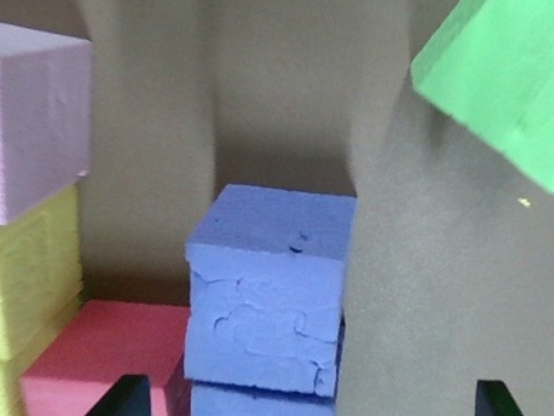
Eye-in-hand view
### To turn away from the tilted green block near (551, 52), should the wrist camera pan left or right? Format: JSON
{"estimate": "left"}

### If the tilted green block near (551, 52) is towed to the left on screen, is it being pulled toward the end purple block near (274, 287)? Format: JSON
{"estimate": "yes"}

